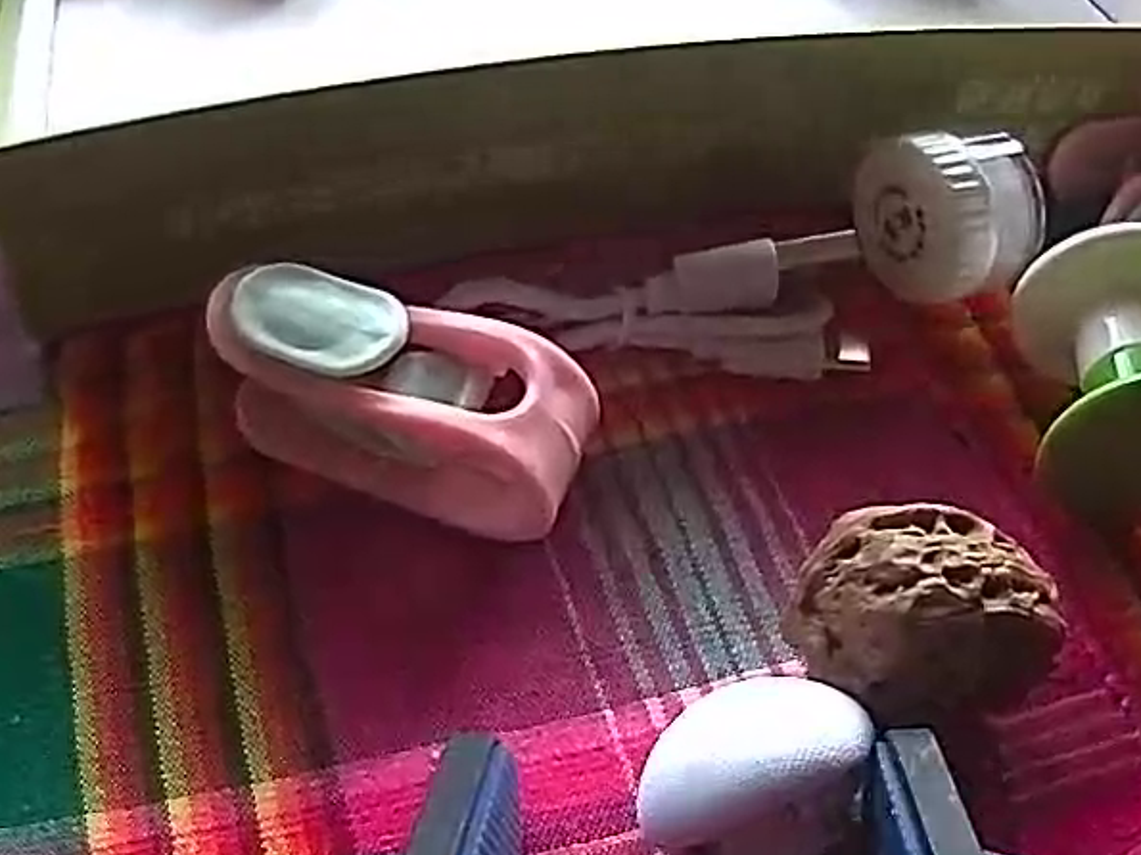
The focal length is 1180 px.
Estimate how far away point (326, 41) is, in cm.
21.0
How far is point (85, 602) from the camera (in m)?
0.134
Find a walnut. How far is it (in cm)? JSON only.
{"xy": [927, 612], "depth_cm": 12.0}
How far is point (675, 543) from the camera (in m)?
0.152
